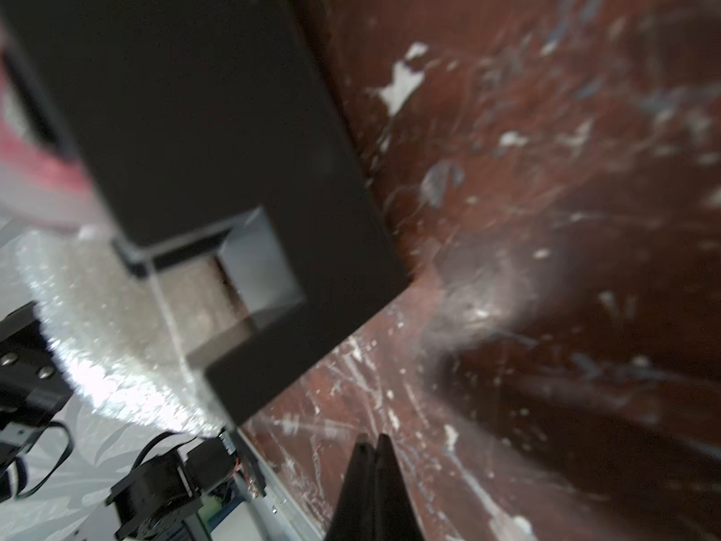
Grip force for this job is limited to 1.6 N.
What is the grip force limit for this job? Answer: 1.6 N
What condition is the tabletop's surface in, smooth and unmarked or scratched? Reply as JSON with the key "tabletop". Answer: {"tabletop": "scratched"}
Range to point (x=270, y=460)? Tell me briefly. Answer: The picture puts point (x=270, y=460) at a depth of 35.3 cm.
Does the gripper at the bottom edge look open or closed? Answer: The gripper looks closed, with its two dark fingertips together.
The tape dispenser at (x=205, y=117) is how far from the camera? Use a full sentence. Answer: From where the picture was taken, the tape dispenser at (x=205, y=117) is about 5.8 cm away.
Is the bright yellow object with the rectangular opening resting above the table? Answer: The object with the rectangular opening is black, not bright yellow.
